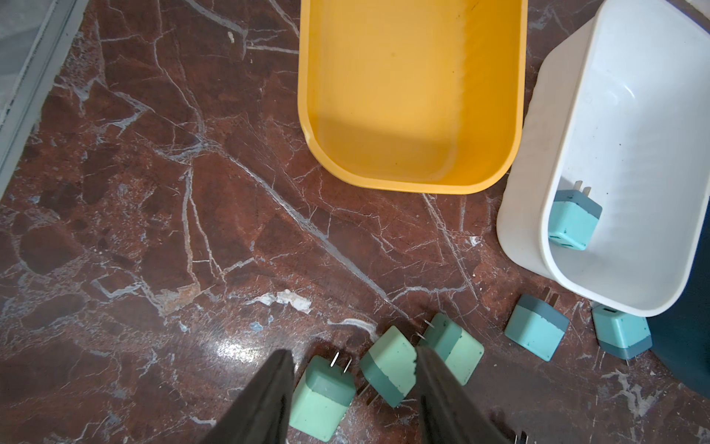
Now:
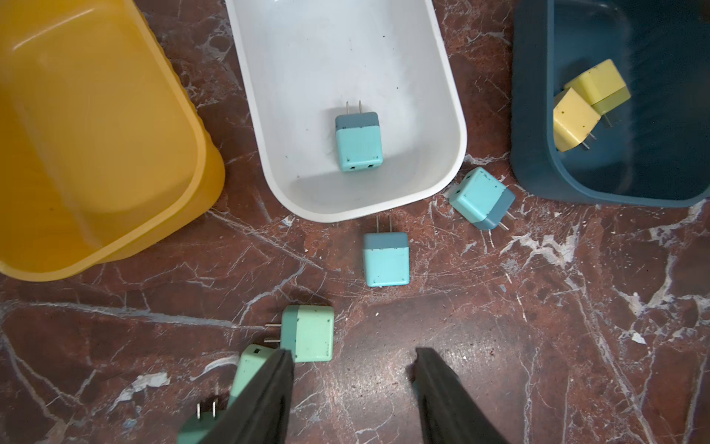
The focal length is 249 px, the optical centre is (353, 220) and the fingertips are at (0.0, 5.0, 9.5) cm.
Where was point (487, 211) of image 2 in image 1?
[629, 343]
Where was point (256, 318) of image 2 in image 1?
[407, 304]
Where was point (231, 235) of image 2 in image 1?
[426, 220]
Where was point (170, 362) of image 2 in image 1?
[319, 295]
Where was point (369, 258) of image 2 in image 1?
[532, 321]
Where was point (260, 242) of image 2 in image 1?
[444, 242]
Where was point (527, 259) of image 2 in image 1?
[615, 394]
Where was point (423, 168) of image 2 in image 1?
[593, 272]
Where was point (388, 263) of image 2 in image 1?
[544, 335]
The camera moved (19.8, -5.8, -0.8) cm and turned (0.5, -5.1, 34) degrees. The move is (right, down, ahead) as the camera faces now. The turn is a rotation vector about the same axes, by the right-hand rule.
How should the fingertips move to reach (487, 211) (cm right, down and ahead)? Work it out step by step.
In image 1: (629, 343)
Lens distortion: small
Corrected for the turn = (629, 343) rotated by (-0.5, 5.1, -34) degrees = (710, 156)
Parallax in x = 710 - 487 = 223 px
Pixels from centre = 710 - 353 = 357 px
Depth = (focal length * move right - pixels from centre * move ahead) / parallax = (249 * 19.8 - 357 * (-0.8)) / 223 = (4930.2 - (-285.6)) / 223 = 5215.8 / 223 = 23.4 cm
Right of the camera = (x - centre x) * depth / focal length = (487 - 353) * 23.4 / 249 = 12.6 cm
Down from the camera = (y - centre y) * depth / focal length = (211 - 220) * 23.4 / 249 = -0.8 cm
Offset = (right, down, depth) - fingertips = (12.6, -0.8, 23.4) - (0.0, 5.0, 9.5) = (12.6, -5.8, 13.9) cm
Between the fingers? no
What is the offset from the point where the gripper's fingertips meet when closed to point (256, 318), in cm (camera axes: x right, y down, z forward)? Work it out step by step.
In image 1: (407, 304)
Lens distortion: small
Corrected for the turn = (407, 304) rotated by (-0.5, 5.1, -34) degrees = (470, 256)
Parallax in x = 470 - 256 = 214 px
Pixels from centre = 470 - 353 = 117 px
Depth = (focal length * move right - pixels from centre * move ahead) / parallax = (249 * 19.8 - 117 * (-0.8)) / 214 = (4930.2 - (-93.6)) / 214 = 5023.8 / 214 = 23.5 cm
Right of the camera ≈ -9.2 cm
Down from the camera ≈ 8.6 cm
Offset = (right, down, depth) - fingertips = (-9.2, 8.6, 23.5) - (0.0, 5.0, 9.5) = (-9.2, 3.6, 14.0) cm
Between the fingers? no
